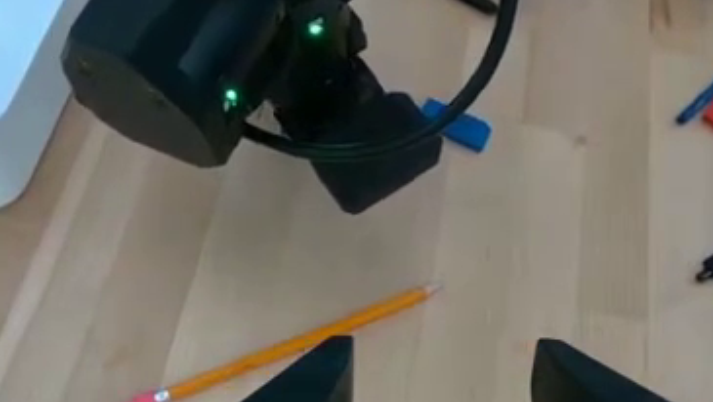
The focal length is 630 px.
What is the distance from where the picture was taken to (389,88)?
1.496 feet

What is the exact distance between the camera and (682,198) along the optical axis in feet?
1.42

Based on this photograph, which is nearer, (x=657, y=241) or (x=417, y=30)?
(x=657, y=241)

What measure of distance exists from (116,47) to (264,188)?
0.689 feet

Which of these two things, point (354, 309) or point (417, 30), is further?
point (417, 30)

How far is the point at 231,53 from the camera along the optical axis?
228 millimetres

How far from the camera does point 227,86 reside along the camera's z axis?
0.23 metres

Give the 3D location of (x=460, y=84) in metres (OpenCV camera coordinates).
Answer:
(0.075, -0.083, 0.462)

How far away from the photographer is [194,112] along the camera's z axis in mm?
222

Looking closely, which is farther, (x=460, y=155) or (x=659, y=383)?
(x=460, y=155)

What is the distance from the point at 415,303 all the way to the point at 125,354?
170mm

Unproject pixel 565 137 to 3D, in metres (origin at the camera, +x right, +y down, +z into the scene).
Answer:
(0.149, -0.045, 0.448)

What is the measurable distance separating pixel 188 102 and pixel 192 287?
0.608ft

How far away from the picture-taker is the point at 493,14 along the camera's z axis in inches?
19.50

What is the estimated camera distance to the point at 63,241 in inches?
15.28

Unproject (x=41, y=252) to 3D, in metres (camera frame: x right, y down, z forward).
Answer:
(-0.187, 0.031, 0.384)

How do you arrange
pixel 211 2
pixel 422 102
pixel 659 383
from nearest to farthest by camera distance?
pixel 211 2
pixel 659 383
pixel 422 102

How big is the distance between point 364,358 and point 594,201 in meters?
0.19

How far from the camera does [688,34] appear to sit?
0.50 meters

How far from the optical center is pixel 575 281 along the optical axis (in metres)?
0.40

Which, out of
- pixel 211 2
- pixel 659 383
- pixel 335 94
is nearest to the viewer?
pixel 211 2

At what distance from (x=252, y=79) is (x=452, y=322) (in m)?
0.21

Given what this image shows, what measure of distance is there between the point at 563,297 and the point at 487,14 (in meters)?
0.23
